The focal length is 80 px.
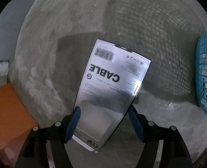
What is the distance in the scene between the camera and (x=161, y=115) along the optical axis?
0.121 m

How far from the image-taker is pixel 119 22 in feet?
0.389

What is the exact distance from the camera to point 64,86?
173mm

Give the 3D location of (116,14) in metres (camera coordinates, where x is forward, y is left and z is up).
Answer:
(0.116, -0.025, 0.129)

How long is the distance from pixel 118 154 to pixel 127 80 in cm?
20.2

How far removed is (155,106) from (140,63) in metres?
0.086

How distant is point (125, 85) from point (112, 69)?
2.5cm

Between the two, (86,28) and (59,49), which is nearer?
(86,28)

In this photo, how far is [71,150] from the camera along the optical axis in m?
0.221

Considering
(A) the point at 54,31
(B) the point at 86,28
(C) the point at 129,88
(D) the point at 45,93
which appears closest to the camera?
(C) the point at 129,88

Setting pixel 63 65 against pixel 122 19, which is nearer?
pixel 122 19

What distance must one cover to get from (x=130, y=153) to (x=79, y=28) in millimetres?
311

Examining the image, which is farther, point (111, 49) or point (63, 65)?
point (63, 65)

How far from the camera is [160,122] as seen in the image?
122mm

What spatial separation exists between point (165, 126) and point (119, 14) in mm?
233

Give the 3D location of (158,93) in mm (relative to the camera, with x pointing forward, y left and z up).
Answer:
(119, -90, -15)

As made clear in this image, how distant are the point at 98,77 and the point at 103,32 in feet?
0.284

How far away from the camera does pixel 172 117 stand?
113 millimetres

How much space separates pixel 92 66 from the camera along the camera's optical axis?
0.109 m

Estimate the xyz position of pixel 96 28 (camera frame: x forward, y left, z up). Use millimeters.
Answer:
(132, 14, 104)

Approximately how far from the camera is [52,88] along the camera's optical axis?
18.7cm

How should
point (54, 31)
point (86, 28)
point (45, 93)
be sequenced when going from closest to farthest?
point (86, 28), point (54, 31), point (45, 93)

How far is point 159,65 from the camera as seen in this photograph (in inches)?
4.39
